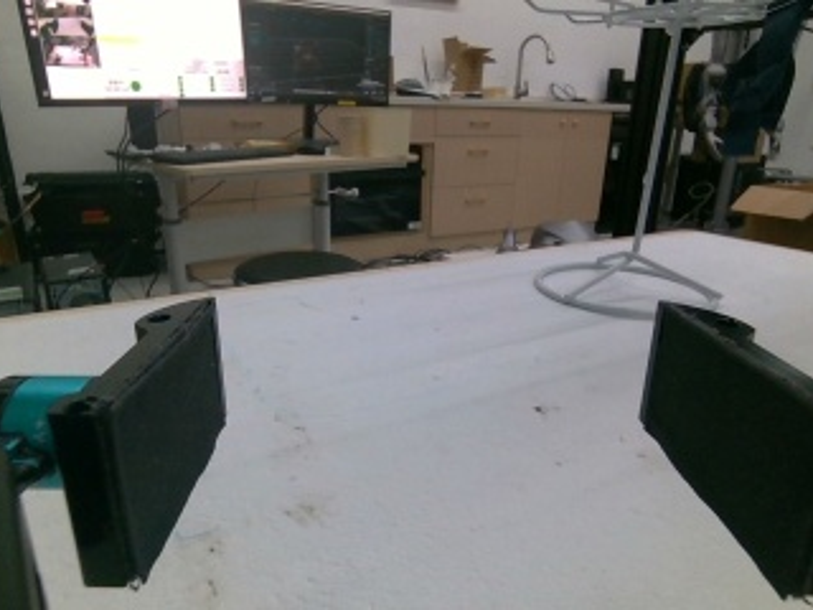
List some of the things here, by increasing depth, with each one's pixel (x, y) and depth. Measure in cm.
1. computer monitor: [80, 52]; 142.0 cm
2. computer monitor: [295, 52]; 171.6 cm
3. wooden desk: [260, 232]; 200.3 cm
4. wooden cabinet: [476, 151]; 252.0 cm
5. cardboard box: [466, 62]; 265.1 cm
6. wooden cabinet: [562, 153]; 276.3 cm

